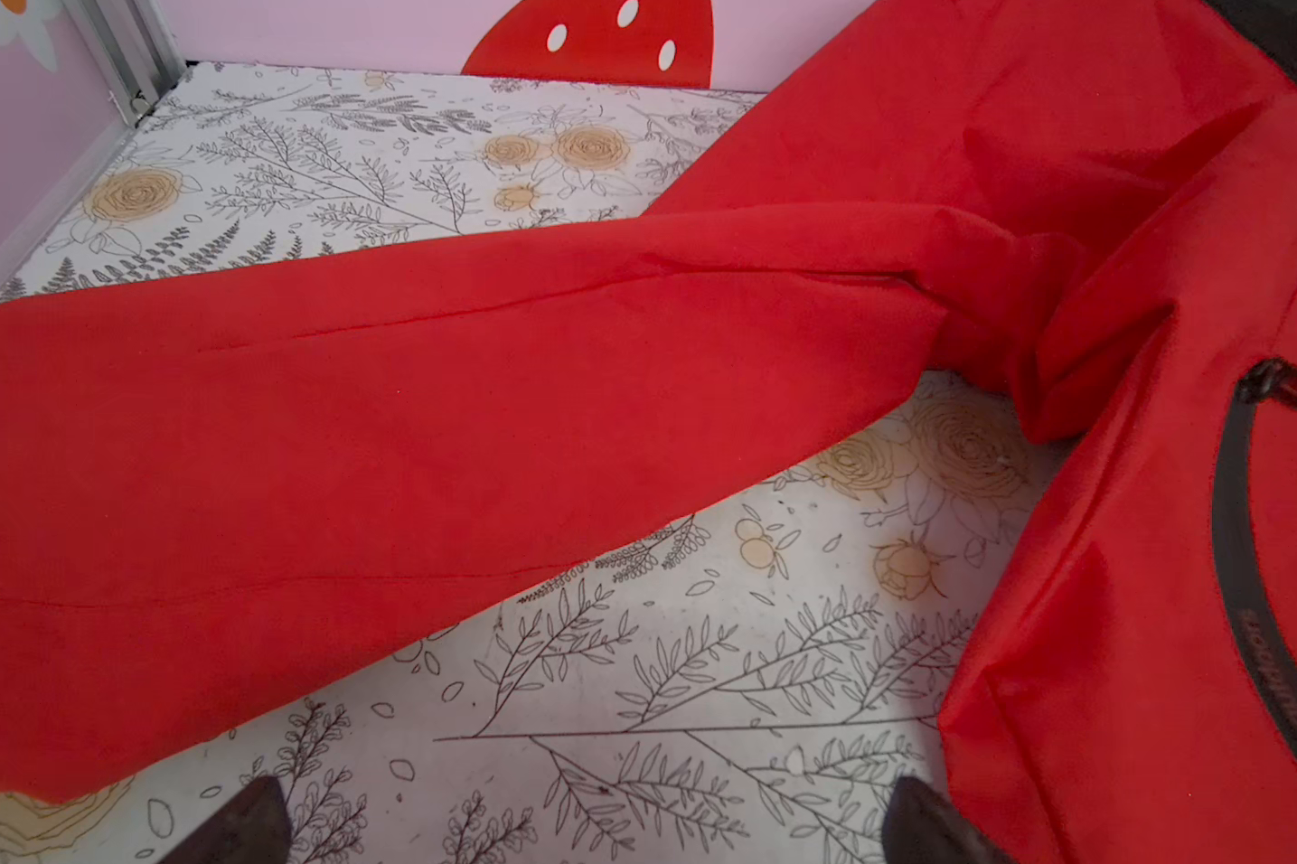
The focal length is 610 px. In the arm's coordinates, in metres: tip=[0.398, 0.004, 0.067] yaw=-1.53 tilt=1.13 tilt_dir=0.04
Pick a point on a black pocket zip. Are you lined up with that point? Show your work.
Black pocket zip: pixel (1251, 624)
Where the gripper would land if lowered vertically: (600, 842)
Gap right in the image ≈ 0.165 m
Gap up in the image ≈ 0.042 m
Image right, in the arm's axes = (cos(yaw), sin(yaw)) = (cos(-1.53), sin(-1.53)) = (0.041, -0.999)
Image up, in the arm's axes = (-sin(yaw), cos(yaw)) = (0.999, 0.041)
Move = gap right × image right + gap up × image up = 0.165 × (0.041, -0.999) + 0.042 × (0.999, 0.041) = (0.049, -0.163) m
Target = tip + move = (0.398, 0.004) + (0.049, -0.163) = (0.447, -0.159) m
Distance to move = √(0.049² + (-0.163)²) = 0.170 m
Lined up (within 0.02 m)? 0.170 ≥ 0.02, so no
